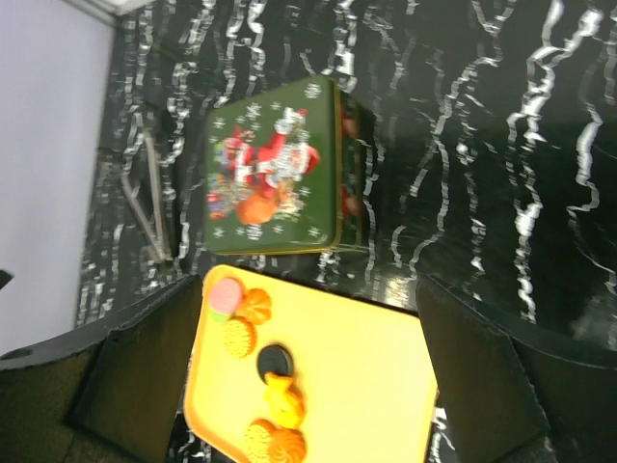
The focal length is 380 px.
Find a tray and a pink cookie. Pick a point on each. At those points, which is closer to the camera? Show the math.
Tray: at (364, 378), depth ≈ 37.1 cm
Pink cookie: at (226, 293), depth ≈ 46.6 cm
Depths: 37.1 < 46.6
Closer to the camera: tray
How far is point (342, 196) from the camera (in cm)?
35.3
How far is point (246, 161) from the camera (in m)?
0.40
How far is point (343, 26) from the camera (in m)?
0.43
